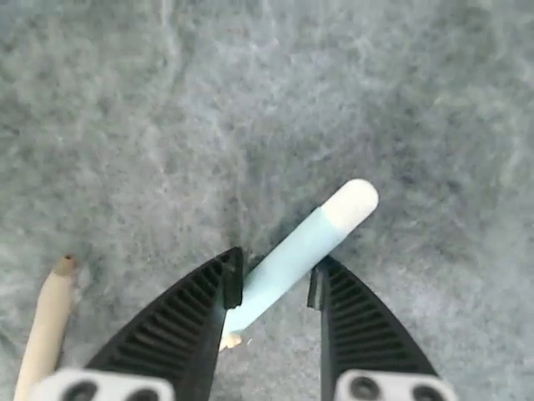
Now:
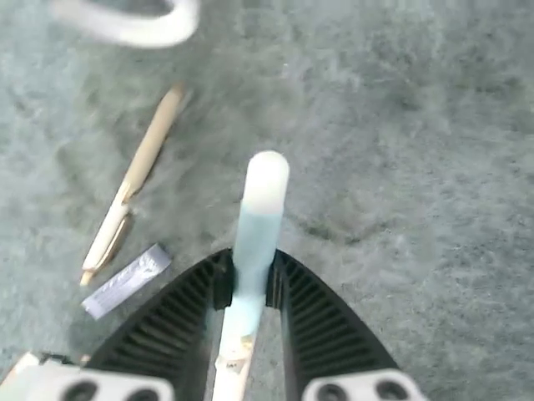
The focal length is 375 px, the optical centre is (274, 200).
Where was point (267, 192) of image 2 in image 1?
moved
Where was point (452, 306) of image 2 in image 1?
out of view
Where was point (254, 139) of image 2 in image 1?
hidden
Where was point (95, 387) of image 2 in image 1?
on the gripper
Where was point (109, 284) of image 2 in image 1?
out of view
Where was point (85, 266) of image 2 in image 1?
out of view
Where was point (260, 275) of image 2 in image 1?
moved
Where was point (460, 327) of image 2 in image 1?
out of view
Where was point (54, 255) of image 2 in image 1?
out of view
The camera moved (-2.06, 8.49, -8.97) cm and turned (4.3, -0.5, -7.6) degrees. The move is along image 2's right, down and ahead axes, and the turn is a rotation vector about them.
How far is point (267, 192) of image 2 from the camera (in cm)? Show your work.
Same point in image 1: it moved, so can't triangulate
Estimated depth ≈ 11.6 cm
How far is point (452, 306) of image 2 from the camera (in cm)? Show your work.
Same point in image 1: out of view, so can't triangulate
Estimated depth ≈ 22.5 cm
